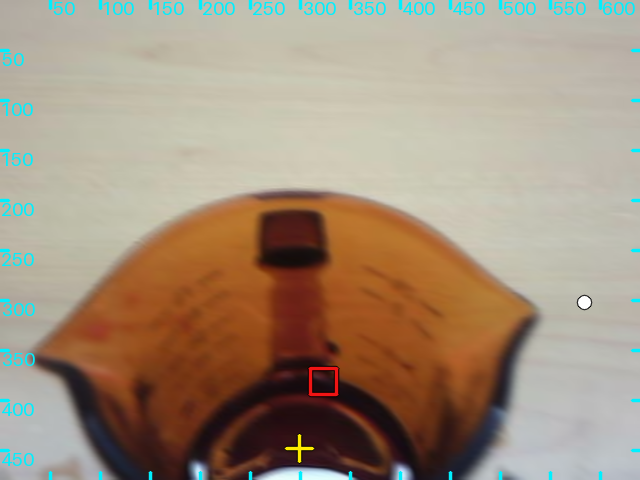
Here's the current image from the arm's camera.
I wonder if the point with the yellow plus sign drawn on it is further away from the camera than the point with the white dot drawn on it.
no

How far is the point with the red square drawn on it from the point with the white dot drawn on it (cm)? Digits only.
8.4

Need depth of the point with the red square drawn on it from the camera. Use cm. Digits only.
14.0

